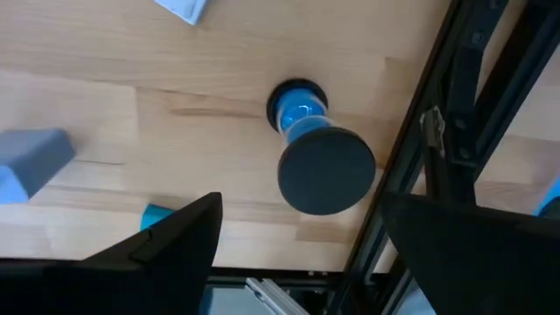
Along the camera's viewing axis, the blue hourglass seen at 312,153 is 12 centimeters out.
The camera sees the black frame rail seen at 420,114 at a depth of 21 centimeters.
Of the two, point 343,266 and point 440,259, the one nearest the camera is point 440,259.
